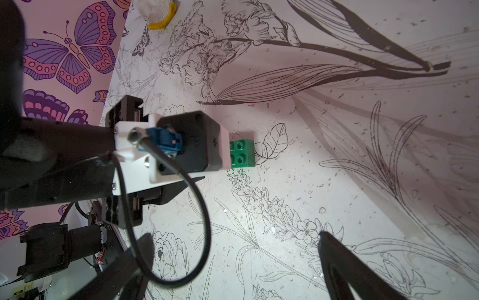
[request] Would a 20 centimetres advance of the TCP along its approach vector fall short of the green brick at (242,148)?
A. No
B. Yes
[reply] A.
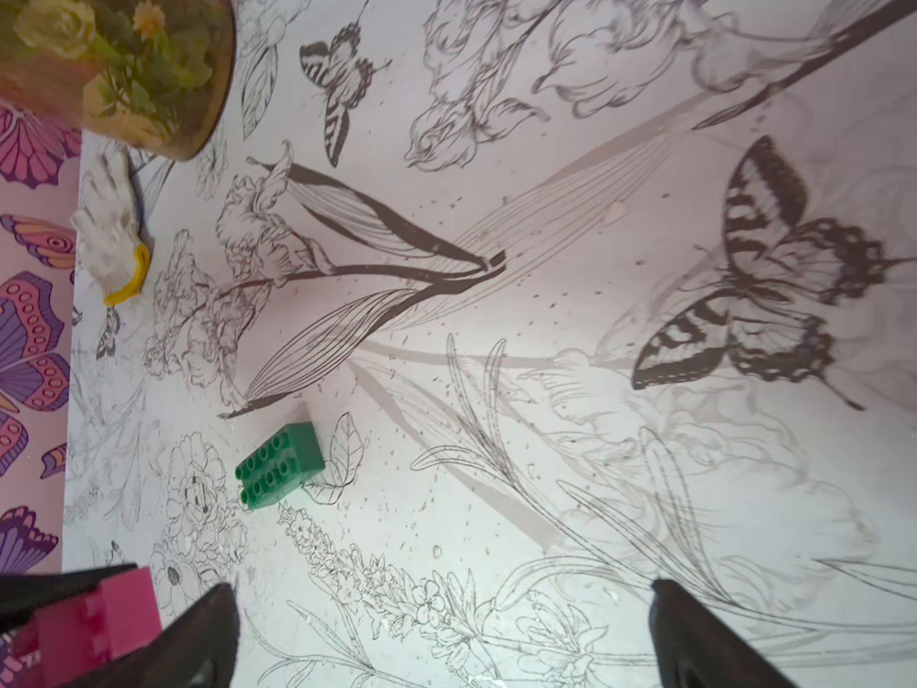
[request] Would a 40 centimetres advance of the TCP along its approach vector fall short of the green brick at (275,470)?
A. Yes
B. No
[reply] B.
